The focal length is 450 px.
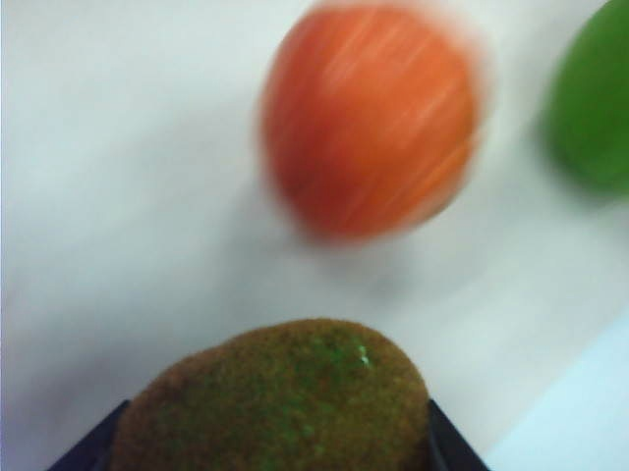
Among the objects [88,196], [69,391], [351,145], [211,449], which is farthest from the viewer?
[88,196]

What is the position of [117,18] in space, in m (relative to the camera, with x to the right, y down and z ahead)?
(-0.088, -0.094, 0.195)

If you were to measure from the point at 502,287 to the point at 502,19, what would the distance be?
0.14 m

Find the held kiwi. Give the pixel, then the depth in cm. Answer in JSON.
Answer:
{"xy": [276, 407], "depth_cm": 8.4}

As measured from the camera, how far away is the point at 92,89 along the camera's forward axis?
18.4 cm

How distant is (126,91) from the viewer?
0.609 feet

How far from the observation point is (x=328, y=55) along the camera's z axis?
4.50 inches

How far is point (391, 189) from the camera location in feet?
0.41

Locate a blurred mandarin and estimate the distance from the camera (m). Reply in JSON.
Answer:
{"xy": [371, 123], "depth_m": 0.113}

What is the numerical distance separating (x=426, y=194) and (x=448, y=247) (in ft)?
0.19

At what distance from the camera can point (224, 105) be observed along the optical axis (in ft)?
0.62

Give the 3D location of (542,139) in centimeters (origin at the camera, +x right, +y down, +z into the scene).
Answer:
(10.0, -4.3, 20.3)

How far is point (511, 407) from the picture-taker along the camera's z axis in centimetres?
16.7

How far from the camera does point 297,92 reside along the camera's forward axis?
11.8 centimetres

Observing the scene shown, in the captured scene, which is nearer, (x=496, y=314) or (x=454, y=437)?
(x=454, y=437)

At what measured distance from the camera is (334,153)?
0.12 meters

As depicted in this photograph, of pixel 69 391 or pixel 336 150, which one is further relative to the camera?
pixel 69 391

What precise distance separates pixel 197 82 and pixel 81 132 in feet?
0.17

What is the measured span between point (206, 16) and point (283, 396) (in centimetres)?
17.9

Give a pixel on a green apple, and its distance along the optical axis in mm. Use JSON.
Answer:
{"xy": [596, 108], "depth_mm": 157}
